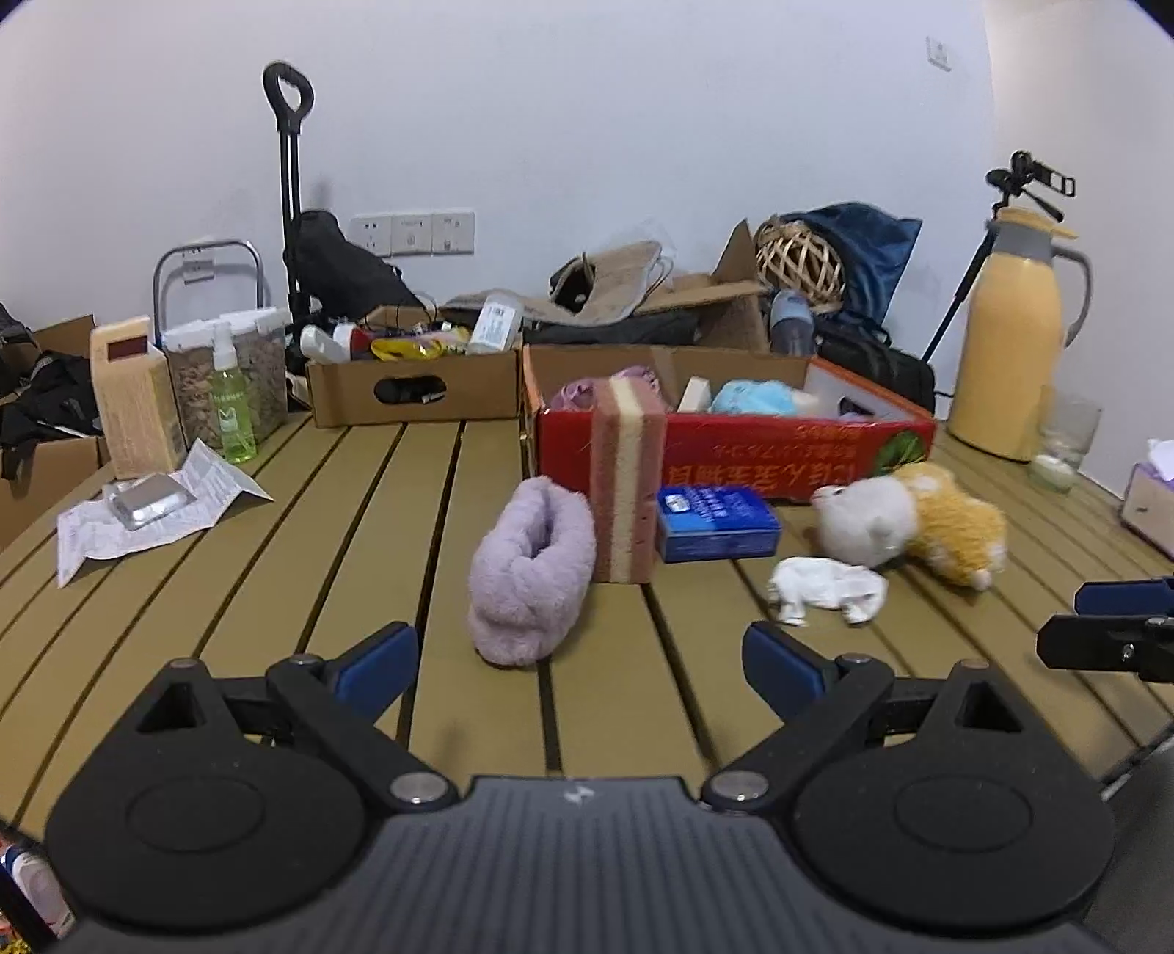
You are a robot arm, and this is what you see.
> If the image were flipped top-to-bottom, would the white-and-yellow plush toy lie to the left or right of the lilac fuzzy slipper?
Right
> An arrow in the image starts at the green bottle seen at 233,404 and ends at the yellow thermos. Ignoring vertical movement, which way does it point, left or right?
Right
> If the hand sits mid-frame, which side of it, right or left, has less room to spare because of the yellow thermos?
Right
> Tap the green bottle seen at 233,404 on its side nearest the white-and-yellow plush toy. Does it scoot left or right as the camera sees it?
Left
